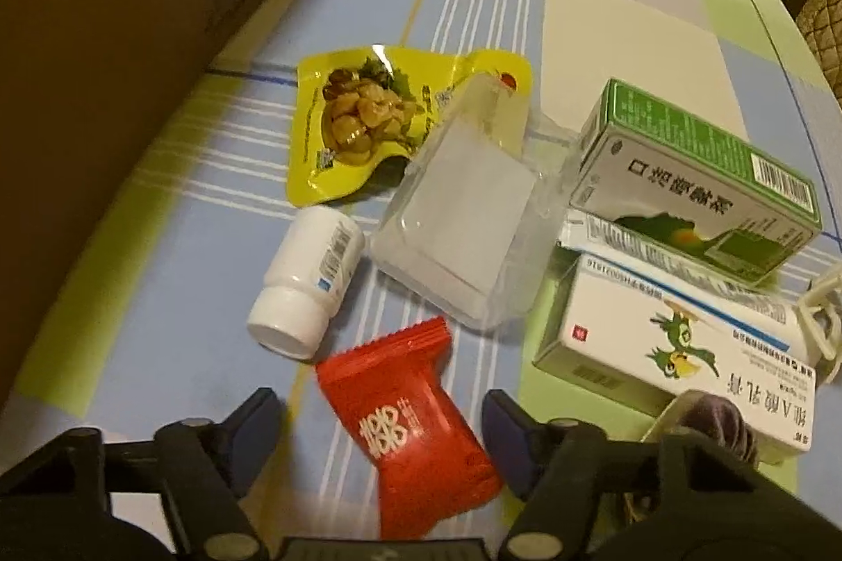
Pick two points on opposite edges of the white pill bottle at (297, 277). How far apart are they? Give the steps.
Real size ≈ 2.6 cm
Edges: (270, 263), (343, 300)
Apparent size = √((343 - 270)² + (300 - 263)²) = 82 px
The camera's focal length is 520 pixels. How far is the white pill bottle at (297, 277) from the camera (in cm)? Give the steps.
Distance from the camera = focal length · real size / apparent size = 520 · 2.6 / 82 = 16.5 cm
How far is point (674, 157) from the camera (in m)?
0.172
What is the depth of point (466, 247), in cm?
19.4
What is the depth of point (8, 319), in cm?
14.4
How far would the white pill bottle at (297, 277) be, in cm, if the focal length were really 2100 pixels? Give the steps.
Distance from the camera = focal length · real size / apparent size = 2100 · 2.6 / 82 = 66.6 cm
